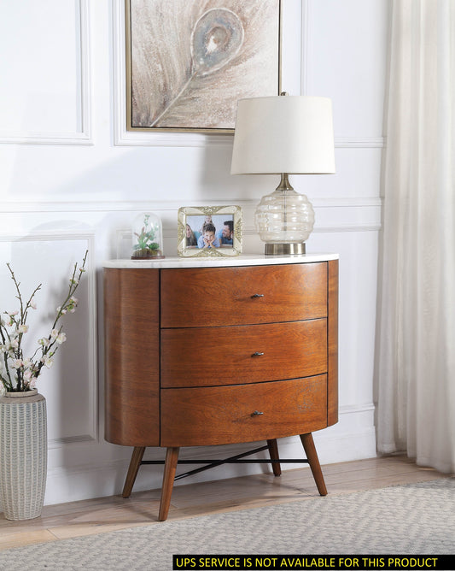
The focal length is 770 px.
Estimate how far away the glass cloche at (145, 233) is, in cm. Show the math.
Opposite edges: (147, 213), (147, 259)
Actual size ~ 16.5 cm
Size in pixels = 259 - 213 = 46 px
Depth = focal length * actual size / size in pixels = 770 * 16.5 / 46 = 276.2 cm
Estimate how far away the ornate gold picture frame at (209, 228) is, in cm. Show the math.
Opposite edges: (177, 231), (242, 231)
Actual size ~ 23.4 cm
Size in pixels = 242 - 177 = 65 px
Depth = focal length * actual size / size in pixels = 770 * 23.4 / 65 = 277.2 cm
